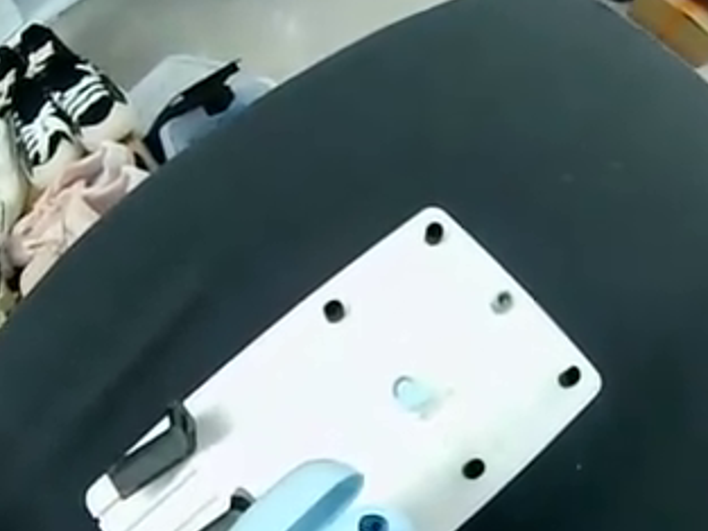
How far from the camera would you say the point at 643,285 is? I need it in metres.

0.29 m

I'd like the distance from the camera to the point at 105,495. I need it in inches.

10 in

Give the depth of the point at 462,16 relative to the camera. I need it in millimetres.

428 mm

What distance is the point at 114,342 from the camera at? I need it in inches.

12 in

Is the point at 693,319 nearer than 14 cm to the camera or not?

no

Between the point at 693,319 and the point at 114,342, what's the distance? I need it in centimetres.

41 cm

